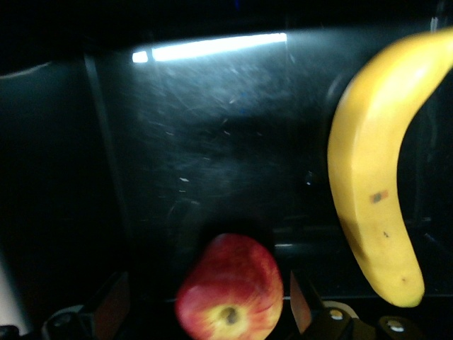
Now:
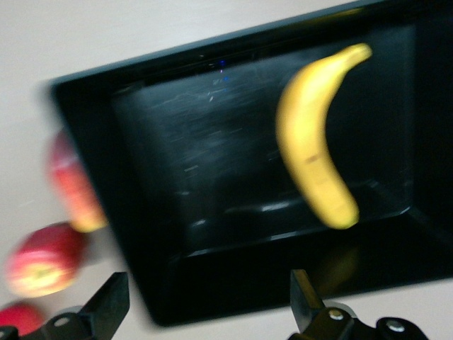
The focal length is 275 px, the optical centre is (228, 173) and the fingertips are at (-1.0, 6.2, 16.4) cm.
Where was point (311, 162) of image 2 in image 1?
[376, 202]
